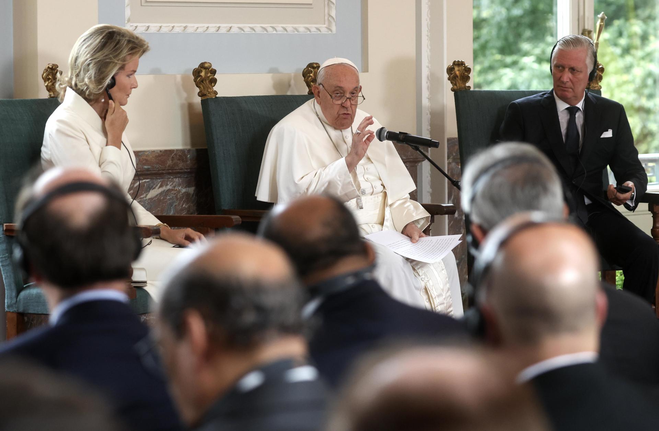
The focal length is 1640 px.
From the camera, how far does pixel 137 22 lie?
360 inches

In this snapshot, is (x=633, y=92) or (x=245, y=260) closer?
(x=245, y=260)

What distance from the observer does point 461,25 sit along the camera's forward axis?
11.0 m

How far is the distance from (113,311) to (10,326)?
4286 millimetres

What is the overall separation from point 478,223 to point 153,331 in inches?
41.9

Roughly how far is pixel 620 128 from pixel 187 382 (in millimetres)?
7456

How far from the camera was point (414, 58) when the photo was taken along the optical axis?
1072 cm

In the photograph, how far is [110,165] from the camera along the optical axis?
7.56 metres

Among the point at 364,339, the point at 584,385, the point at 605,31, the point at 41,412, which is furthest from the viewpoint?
the point at 605,31

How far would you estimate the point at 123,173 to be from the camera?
7727 mm

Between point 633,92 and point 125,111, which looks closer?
point 125,111

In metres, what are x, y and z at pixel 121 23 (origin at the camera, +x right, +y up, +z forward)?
(-1.14, 1.06, 9.05)

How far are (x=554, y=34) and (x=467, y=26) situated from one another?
4.57 ft

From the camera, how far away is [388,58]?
34.5ft

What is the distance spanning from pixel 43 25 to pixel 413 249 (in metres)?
2.26

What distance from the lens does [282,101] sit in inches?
374

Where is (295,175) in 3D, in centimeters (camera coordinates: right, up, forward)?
(-18, 21, 866)

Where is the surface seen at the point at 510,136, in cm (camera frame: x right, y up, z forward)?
(106, 46, 959)

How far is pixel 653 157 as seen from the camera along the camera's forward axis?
13.2m

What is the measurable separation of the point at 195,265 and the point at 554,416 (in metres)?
0.57

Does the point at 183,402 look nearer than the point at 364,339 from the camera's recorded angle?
Yes

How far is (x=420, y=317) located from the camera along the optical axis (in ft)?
12.4

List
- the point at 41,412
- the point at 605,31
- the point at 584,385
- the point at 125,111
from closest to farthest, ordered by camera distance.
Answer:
the point at 41,412 → the point at 584,385 → the point at 125,111 → the point at 605,31
